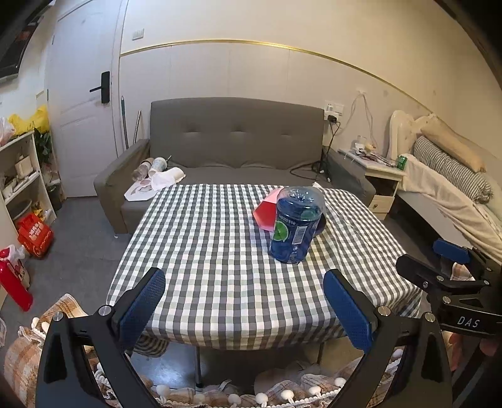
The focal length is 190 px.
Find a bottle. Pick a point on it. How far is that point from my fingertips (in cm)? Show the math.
Where the fingertips would meet: pixel (243, 264), depth ≈ 13.1 cm
Bottle: pixel (295, 223), depth ≈ 25.9 cm
Forward = object depth - fingertip depth = 25.9 - 13.1 = 12.8 cm
Right of the fingertips ≈ 7.1 cm
Down from the fingertips ≈ -2.2 cm
Total distance = √(forward² + right² + down²) = √(12.8² + 7.1² + (-2.2)²) = 14.8 cm
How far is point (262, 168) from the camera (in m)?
1.207
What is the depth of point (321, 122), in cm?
112.5
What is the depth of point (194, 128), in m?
1.089
